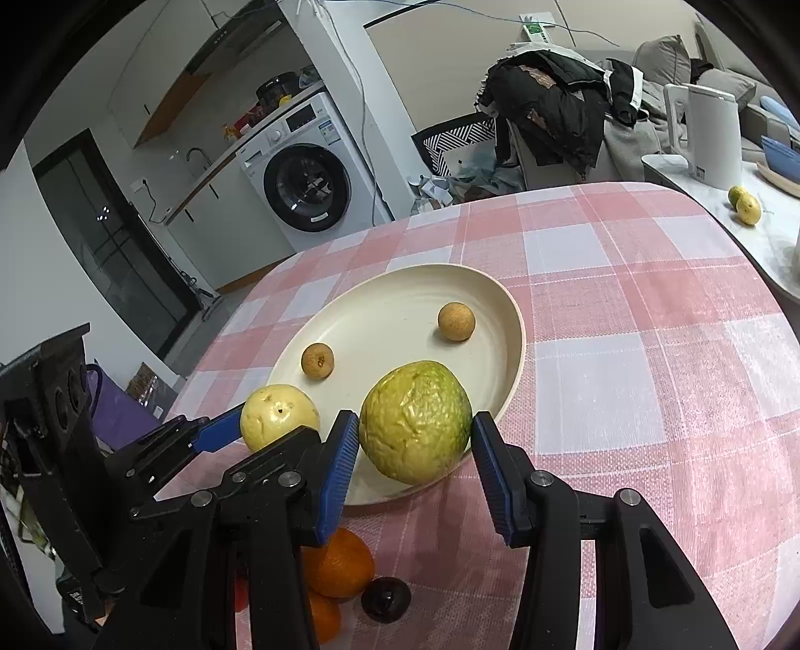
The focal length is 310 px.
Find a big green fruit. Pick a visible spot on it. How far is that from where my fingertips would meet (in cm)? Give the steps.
Where the fingertips would meet: at (416, 430), depth ≈ 12.9 cm
Big green fruit: at (415, 420), depth ≈ 10.2 cm
Ahead = object depth − fingertip depth = 10.2 − 12.9 = -2.7 cm
Right of the fingertips ≈ -0.1 cm
Down from the fingertips ≈ -1.1 cm
Distance = √(ahead² + right² + down²) = √((-2.7)² + (-0.1)² + (-1.1)²) = 2.9 cm
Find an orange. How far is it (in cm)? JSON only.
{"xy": [337, 569], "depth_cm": 10.4}
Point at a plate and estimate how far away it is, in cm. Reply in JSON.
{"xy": [381, 326], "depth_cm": 25.5}
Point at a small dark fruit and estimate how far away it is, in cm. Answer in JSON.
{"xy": [387, 596], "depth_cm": 10.0}
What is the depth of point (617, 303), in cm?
17.9
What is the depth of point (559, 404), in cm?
15.4
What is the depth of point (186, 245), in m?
1.823
